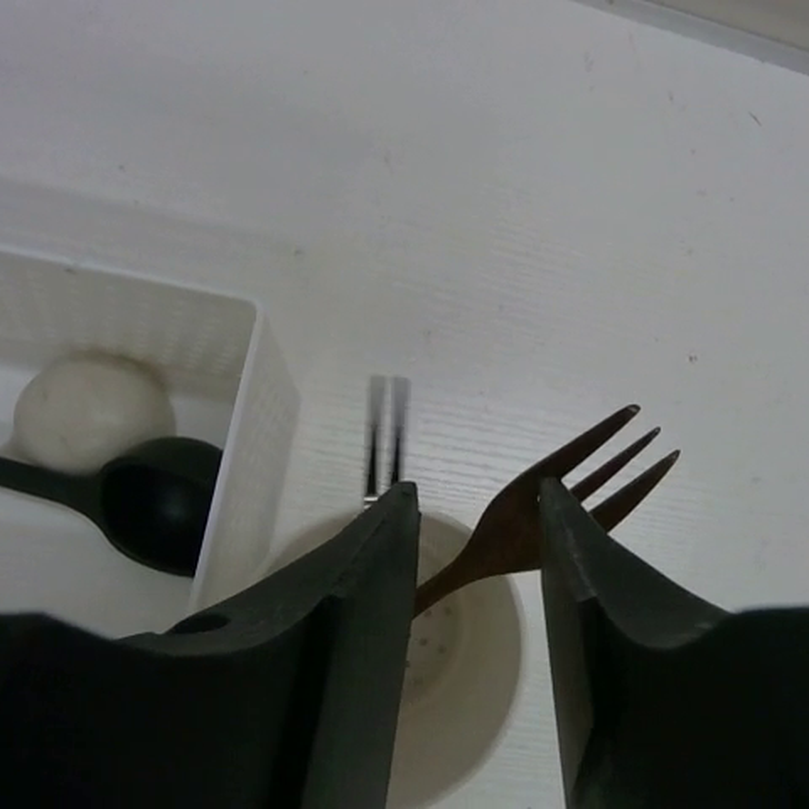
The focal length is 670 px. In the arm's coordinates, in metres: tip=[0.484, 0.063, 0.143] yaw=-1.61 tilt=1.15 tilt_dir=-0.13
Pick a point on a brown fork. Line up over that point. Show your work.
Brown fork: pixel (504, 543)
Going straight down, the gripper lands at: (456, 513)
Gap right in the picture ≈ 0.011 m
Gap up in the picture ≈ -0.009 m
Picture right, in the arm's axes = (cos(yaw), sin(yaw)) = (cos(-1.61), sin(-1.61)) = (-0.039, -0.999)
Picture up, in the arm's axes = (-sin(yaw), cos(yaw)) = (0.999, -0.039)
Move = gap right × picture right + gap up × picture up = 0.011 × (-0.039, -0.999) + (-0.009) × (0.999, -0.039) = (-0.009, -0.011) m
Target = tip + move = (0.484, 0.063) + (-0.009, -0.011) = (0.475, 0.052) m
Length of the move = √((-0.009)² + (-0.011)²) = 0.014 m
Lined up already (within 0.02 m)? 0.014 < 0.02, so yes
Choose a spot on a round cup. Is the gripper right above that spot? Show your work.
Round cup: pixel (462, 658)
Going straight down, the gripper lands at: (456, 513)
Gap right in the picture ≈ 0.007 m
Gap up in the picture ≈ -0.040 m
Picture right, in the arm's axes = (cos(yaw), sin(yaw)) = (cos(-1.61), sin(-1.61)) = (-0.039, -0.999)
Picture up, in the arm's axes = (-sin(yaw), cos(yaw)) = (0.999, -0.039)
Move = gap right × picture right + gap up × picture up = 0.007 × (-0.039, -0.999) + (-0.040) × (0.999, -0.039) = (-0.040, -0.005) m
Target = tip + move = (0.484, 0.063) + (-0.040, -0.005) = (0.444, 0.058) m
Length of the move = √((-0.040)² + (-0.005)²) = 0.040 m
Lined up (within 0.02 m)? 0.040 ≥ 0.02, so no
